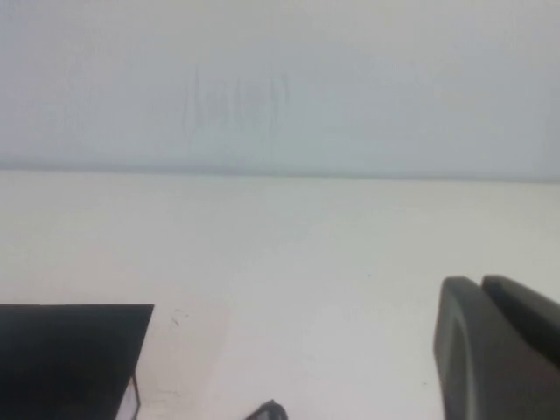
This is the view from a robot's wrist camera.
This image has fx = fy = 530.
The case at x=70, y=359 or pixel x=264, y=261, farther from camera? pixel x=264, y=261
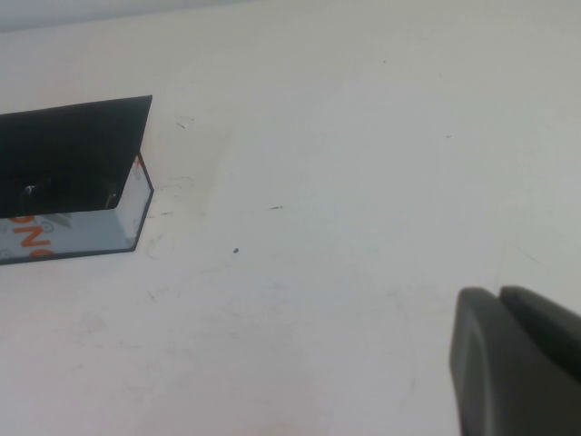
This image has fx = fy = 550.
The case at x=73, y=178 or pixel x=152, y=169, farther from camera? pixel x=152, y=169
